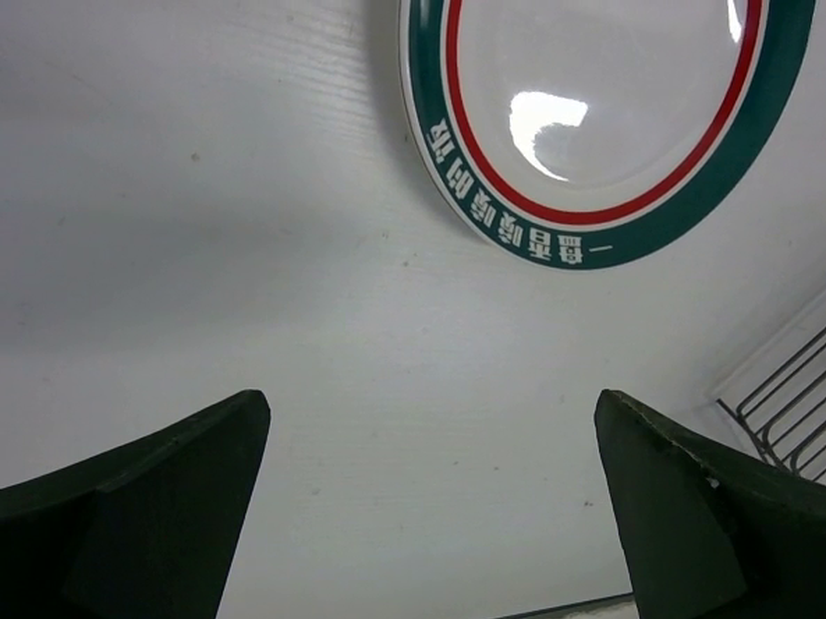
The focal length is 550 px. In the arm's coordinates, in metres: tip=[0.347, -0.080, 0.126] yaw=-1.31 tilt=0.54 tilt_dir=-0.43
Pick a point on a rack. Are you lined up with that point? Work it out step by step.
Rack: pixel (822, 404)
Where the gripper would land: (343, 265)
Gap right in the picture ≈ 0.388 m
Gap up in the picture ≈ -0.176 m
Picture right, in the arm's axes = (cos(yaw), sin(yaw)) = (cos(-1.31), sin(-1.31)) = (0.258, -0.966)
Picture up, in the arm's axes = (-sin(yaw), cos(yaw)) = (0.966, 0.258)
Move = gap right × picture right + gap up × picture up = 0.388 × (0.258, -0.966) + (-0.176) × (0.966, 0.258) = (-0.070, -0.420) m
Target = tip + move = (0.347, -0.080) + (-0.070, -0.420) = (0.277, -0.500) m
Distance to move = √((-0.070)² + (-0.420)²) = 0.426 m
Lined up (within 0.02 m)? 0.426 ≥ 0.02, so no
